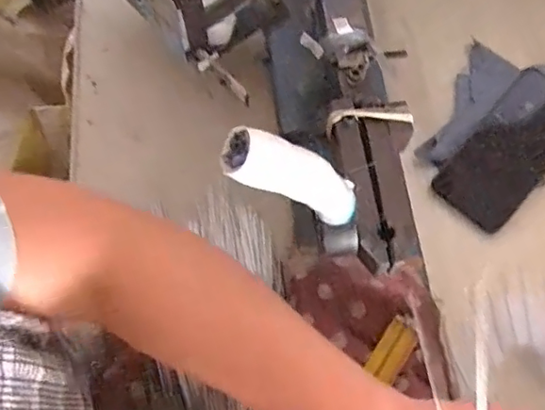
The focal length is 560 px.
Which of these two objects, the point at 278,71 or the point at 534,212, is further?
the point at 278,71

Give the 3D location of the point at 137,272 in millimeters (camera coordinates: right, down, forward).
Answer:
(-69, 35, 298)

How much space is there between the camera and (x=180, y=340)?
1.018 feet

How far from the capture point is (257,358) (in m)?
0.318

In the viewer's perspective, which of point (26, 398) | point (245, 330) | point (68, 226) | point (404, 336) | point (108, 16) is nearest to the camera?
point (26, 398)

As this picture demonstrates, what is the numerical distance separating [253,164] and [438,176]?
30.0 centimetres

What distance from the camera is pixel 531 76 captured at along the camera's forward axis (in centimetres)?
54.9

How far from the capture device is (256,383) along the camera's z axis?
1.042 ft

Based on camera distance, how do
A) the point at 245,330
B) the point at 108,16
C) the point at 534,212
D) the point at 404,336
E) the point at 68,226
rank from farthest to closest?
the point at 108,16, the point at 534,212, the point at 404,336, the point at 245,330, the point at 68,226

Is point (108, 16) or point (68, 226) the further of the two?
point (108, 16)

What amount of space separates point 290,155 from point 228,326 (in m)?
0.102

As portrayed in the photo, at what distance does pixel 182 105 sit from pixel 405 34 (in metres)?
0.243

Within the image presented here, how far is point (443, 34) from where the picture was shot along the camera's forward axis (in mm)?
595

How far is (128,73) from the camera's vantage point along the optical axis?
22.54 inches

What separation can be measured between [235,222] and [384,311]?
0.492 feet

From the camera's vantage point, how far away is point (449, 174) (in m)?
0.514

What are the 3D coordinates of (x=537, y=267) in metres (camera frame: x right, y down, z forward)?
(0.234, 0.055, 0.485)

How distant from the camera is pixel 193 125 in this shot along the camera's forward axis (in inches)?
22.06

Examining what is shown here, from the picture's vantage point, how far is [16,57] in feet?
2.327

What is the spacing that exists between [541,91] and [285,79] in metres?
0.258

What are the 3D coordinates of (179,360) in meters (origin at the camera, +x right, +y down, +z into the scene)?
(-0.050, 0.085, 0.314)

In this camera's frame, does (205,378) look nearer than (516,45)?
Yes

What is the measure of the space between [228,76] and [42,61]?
34.3 centimetres
